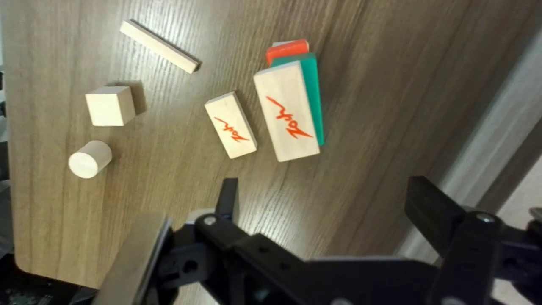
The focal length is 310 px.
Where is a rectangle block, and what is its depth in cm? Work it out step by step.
Pixel: (231, 125)
Edge pixels: (218, 96), (243, 155)
Apparent span = √((243 − 218)² + (155 − 96)²) = 64 px
True span ≈ 6.2 cm
Distance from the camera = focal length × true span / apparent span = 310 × 6.2 / 64 = 30.0 cm
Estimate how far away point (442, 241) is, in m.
0.13
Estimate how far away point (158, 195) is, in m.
0.35
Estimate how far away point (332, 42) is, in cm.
27.2
